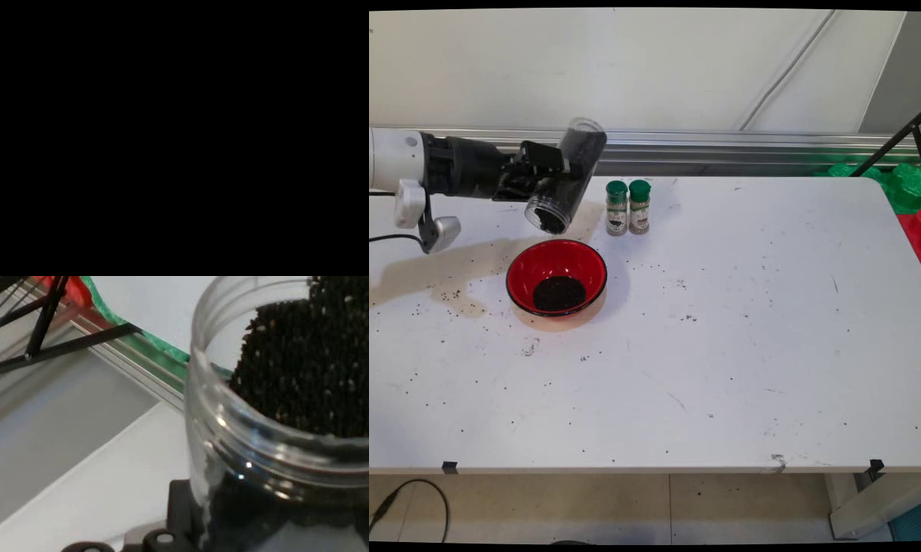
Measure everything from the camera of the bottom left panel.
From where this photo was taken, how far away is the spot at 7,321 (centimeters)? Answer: It's roughly 102.4 centimeters from the lens.
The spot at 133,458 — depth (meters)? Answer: Roughly 0.898 meters.
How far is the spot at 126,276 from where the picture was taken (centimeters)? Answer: I'd estimate 69.3 centimeters.
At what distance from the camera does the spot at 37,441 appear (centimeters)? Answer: I'd say 98.8 centimeters.
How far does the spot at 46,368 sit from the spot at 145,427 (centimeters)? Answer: ~28.1 centimeters
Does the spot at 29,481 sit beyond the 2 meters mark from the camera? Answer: no
